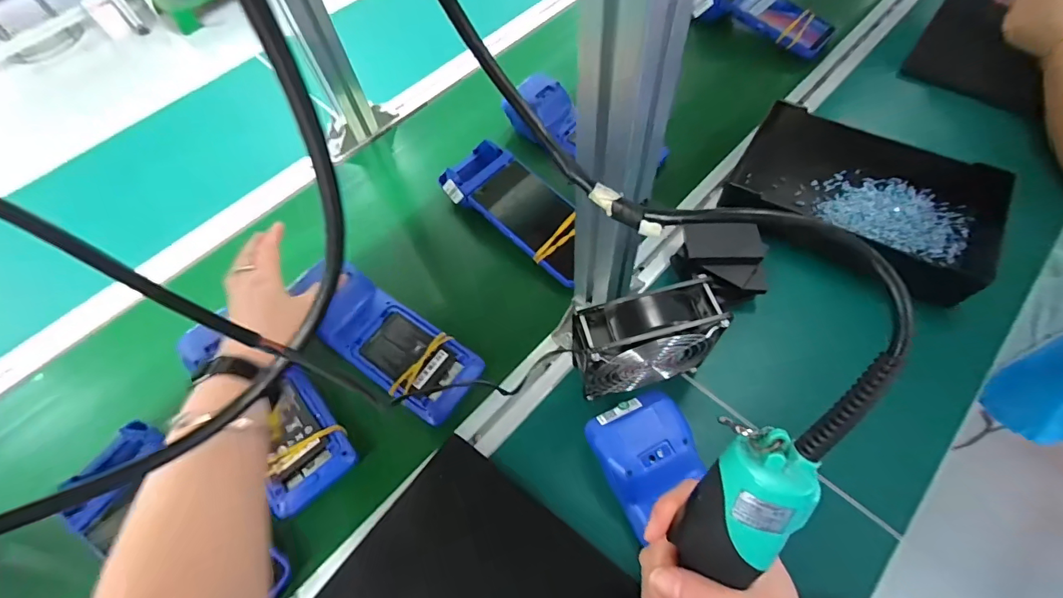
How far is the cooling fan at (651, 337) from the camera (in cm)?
40.9
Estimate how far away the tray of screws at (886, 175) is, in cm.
50.9
